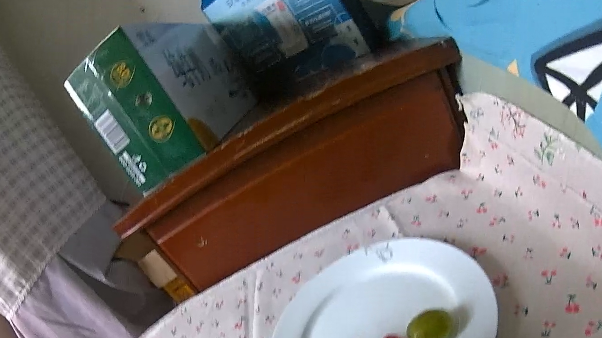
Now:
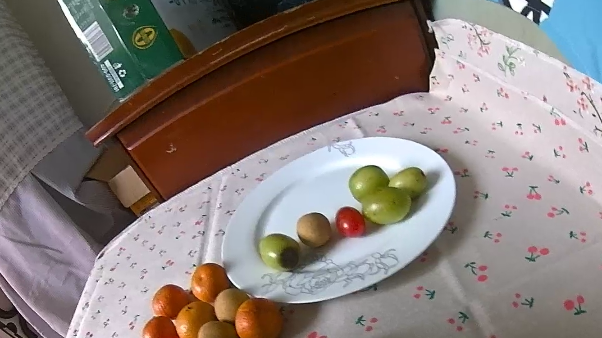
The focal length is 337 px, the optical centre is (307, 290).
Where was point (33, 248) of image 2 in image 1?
[66, 328]
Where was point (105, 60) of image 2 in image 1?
[123, 153]
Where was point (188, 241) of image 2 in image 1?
out of view
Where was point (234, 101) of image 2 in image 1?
[263, 194]
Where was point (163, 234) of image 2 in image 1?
[202, 333]
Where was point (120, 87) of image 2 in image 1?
[142, 181]
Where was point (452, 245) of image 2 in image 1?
out of view
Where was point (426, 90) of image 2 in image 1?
[457, 167]
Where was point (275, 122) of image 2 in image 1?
[307, 212]
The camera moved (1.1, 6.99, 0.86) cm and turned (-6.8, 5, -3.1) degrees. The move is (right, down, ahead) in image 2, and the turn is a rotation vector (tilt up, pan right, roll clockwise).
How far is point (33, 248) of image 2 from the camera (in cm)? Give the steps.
Match in image 1: (66, 328)
Lens distortion: too large to triangulate
Depth ≈ 50.1 cm
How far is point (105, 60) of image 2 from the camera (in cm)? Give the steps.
Match in image 1: (123, 153)
Lens distortion: too large to triangulate
Depth ≈ 29.0 cm
